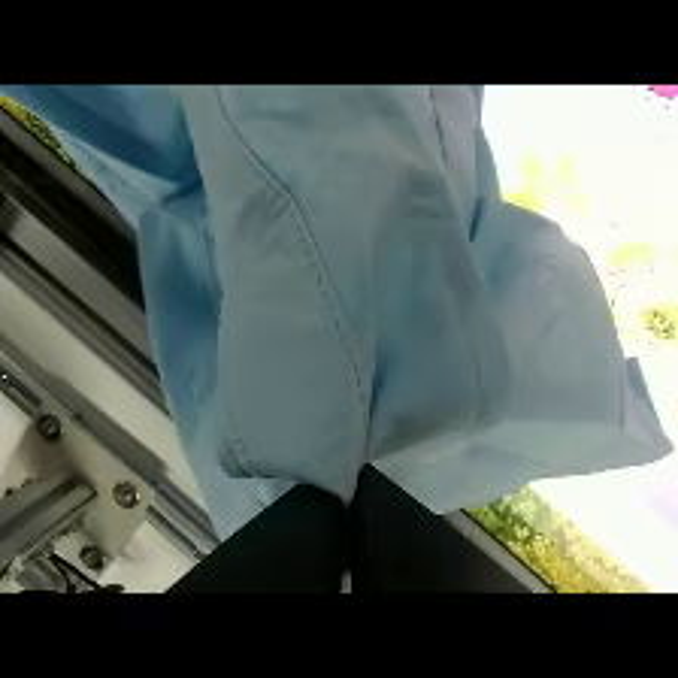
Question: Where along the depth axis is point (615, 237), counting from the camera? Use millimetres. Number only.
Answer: 359

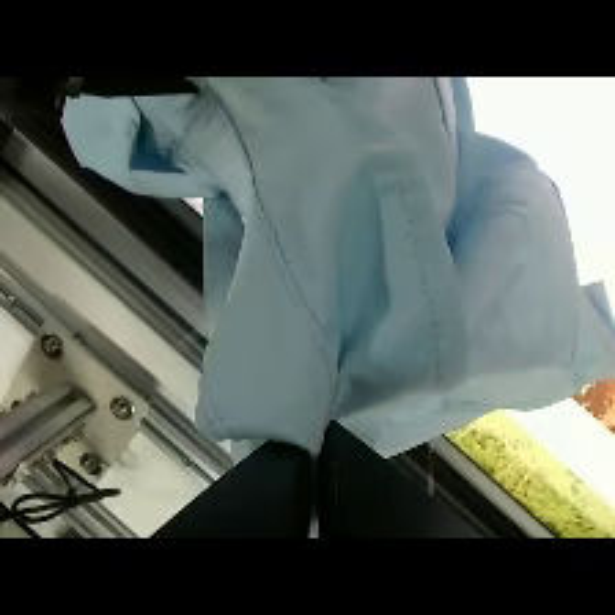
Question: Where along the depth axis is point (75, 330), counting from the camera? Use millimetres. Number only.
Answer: 462

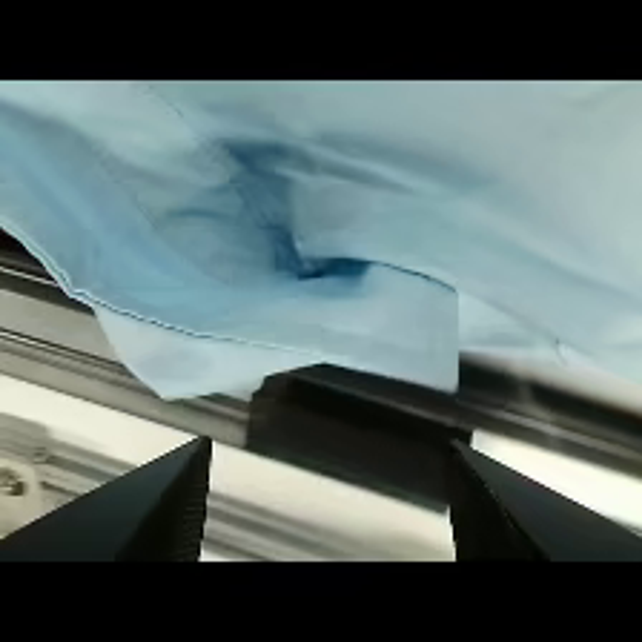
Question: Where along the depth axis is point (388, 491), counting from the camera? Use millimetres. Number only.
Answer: 311

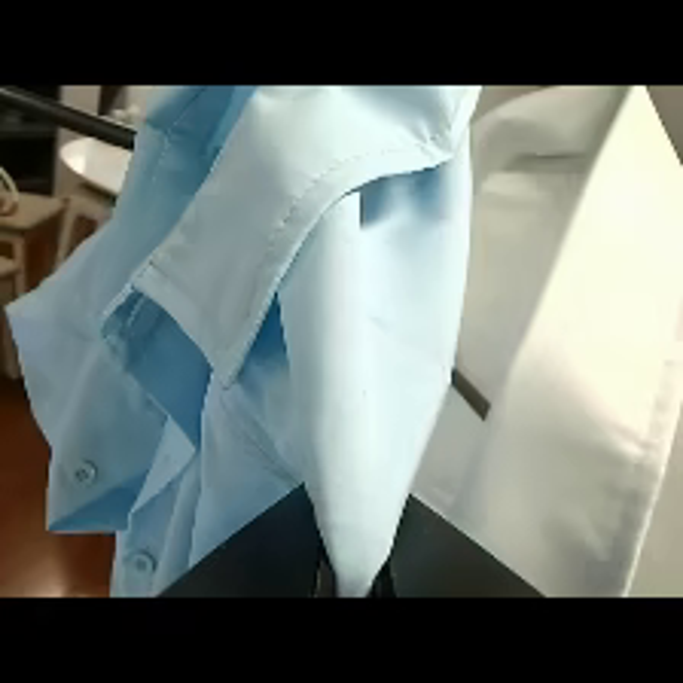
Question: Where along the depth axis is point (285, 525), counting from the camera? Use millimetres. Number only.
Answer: 128

